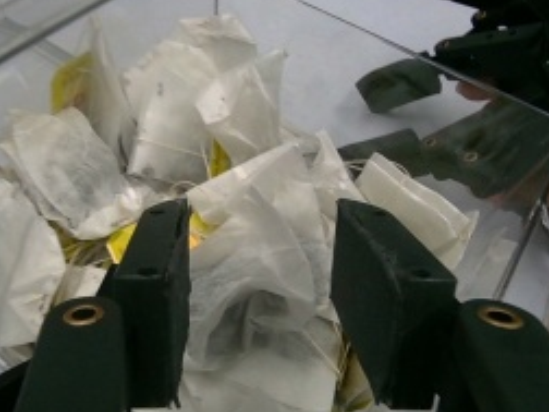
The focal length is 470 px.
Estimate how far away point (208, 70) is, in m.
0.183
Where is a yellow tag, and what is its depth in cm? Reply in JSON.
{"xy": [70, 86], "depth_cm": 17.7}
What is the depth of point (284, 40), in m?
0.175
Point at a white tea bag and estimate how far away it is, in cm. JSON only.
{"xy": [86, 197], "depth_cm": 15.9}
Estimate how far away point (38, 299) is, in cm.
13.8
